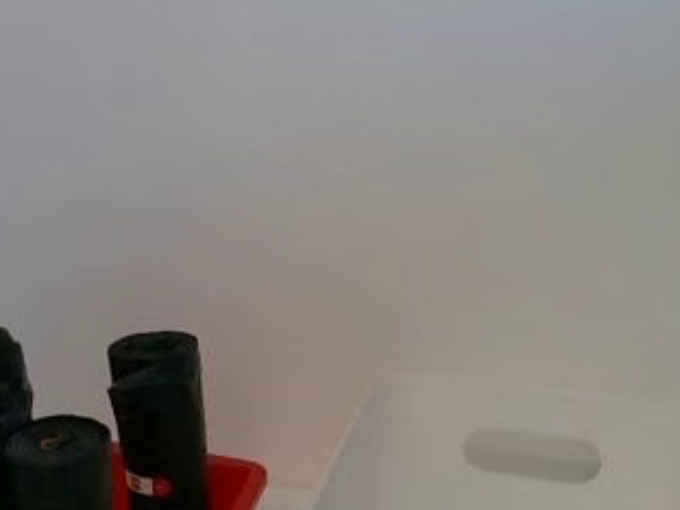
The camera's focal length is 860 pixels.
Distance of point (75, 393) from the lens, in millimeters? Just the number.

625

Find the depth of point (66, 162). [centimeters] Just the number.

57.4

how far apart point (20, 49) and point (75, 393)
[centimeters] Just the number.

24.8

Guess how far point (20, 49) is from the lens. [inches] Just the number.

22.0

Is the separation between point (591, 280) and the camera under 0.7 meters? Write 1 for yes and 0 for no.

1

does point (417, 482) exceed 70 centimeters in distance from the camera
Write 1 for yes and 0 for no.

0

